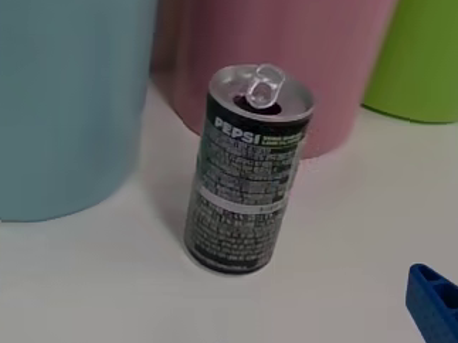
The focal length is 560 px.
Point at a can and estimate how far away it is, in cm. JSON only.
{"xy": [254, 133], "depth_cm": 25.5}
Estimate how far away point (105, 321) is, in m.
0.264
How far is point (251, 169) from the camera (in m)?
0.265
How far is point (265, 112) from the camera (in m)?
0.260
